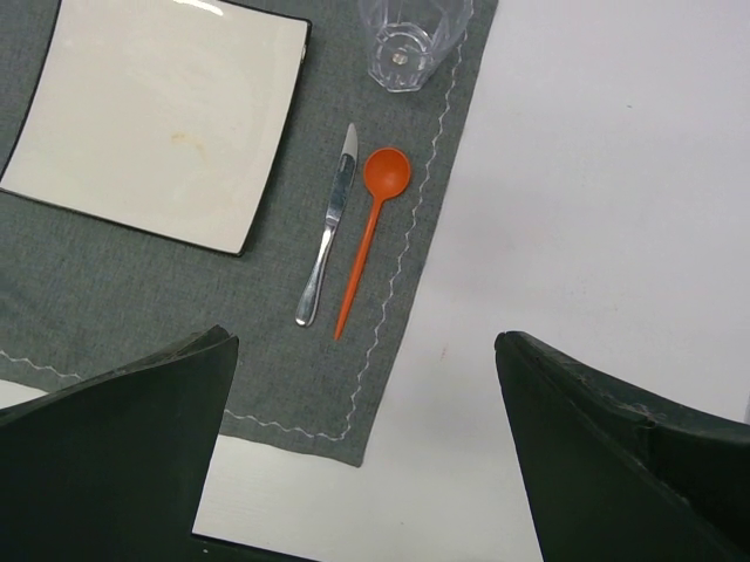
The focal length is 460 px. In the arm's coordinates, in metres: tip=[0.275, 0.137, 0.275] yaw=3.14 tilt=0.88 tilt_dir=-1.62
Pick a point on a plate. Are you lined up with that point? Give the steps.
Plate: at (152, 129)
Where the gripper would land if lowered straight down: (352, 301)
Offset right in the image ≈ -0.175 m
Offset up in the image ≈ 0.150 m
Image right, in the arm's axes = (cos(yaw), sin(yaw)) = (cos(3.14), sin(3.14)) = (-1.000, 0.002)
Image up, in the arm's axes = (-sin(yaw), cos(yaw)) = (-0.002, -1.000)
Move = offset right * image right + offset up * image up = -0.175 * (-1.000, 0.002) + 0.150 * (-0.002, -1.000) = (0.175, -0.150) m
Goal = tip + move = (0.275, 0.137) + (0.175, -0.150) = (0.450, -0.013) m
Distance to move = sqrt(0.175^2 + (-0.150)^2) = 0.230 m
Lined up (within 0.02 m)? 0.230 >= 0.02, so no
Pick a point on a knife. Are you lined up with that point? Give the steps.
Knife: at (347, 163)
Where the gripper would land if lowered straight down: (352, 301)
Offset right in the image ≈ -0.005 m
Offset up in the image ≈ 0.125 m
Image right, in the arm's axes = (cos(yaw), sin(yaw)) = (cos(3.14), sin(3.14)) = (-1.000, 0.002)
Image up, in the arm's axes = (-sin(yaw), cos(yaw)) = (-0.002, -1.000)
Move = offset right * image right + offset up * image up = -0.005 * (-1.000, 0.002) + 0.125 * (-0.002, -1.000) = (0.005, -0.125) m
Goal = tip + move = (0.275, 0.137) + (0.005, -0.125) = (0.280, 0.012) m
Distance to move = sqrt(0.005^2 + (-0.125)^2) = 0.125 m
Lined up (within 0.02 m)? 0.125 >= 0.02, so no
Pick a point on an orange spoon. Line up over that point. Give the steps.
Orange spoon: at (387, 166)
Where the gripper would land if lowered straight down: (352, 301)
Offset right in the image ≈ 0.030 m
Offset up in the image ≈ 0.119 m
Image right, in the arm's axes = (cos(yaw), sin(yaw)) = (cos(3.14), sin(3.14)) = (-1.000, 0.002)
Image up, in the arm's axes = (-sin(yaw), cos(yaw)) = (-0.002, -1.000)
Move = offset right * image right + offset up * image up = 0.030 * (-1.000, 0.002) + 0.119 * (-0.002, -1.000) = (-0.030, -0.119) m
Goal = tip + move = (0.275, 0.137) + (-0.030, -0.119) = (0.245, 0.018) m
Distance to move = sqrt((-0.030)^2 + (-0.119)^2) = 0.123 m
Already lined up (within 0.02 m)? 0.123 >= 0.02, so no
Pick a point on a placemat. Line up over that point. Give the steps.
Placemat: at (100, 293)
Where the gripper would land if lowered straight down: (352, 301)
Offset right in the image ≈ -0.223 m
Offset up in the image ≈ 0.006 m
Image right, in the arm's axes = (cos(yaw), sin(yaw)) = (cos(3.14), sin(3.14)) = (-1.000, 0.002)
Image up, in the arm's axes = (-sin(yaw), cos(yaw)) = (-0.002, -1.000)
Move = offset right * image right + offset up * image up = -0.223 * (-1.000, 0.002) + 0.006 * (-0.002, -1.000) = (0.223, -0.006) m
Goal = tip + move = (0.275, 0.137) + (0.223, -0.006) = (0.498, 0.131) m
Distance to move = sqrt(0.223^2 + (-0.006)^2) = 0.223 m
Already lined up (within 0.02 m)? 0.223 >= 0.02, so no
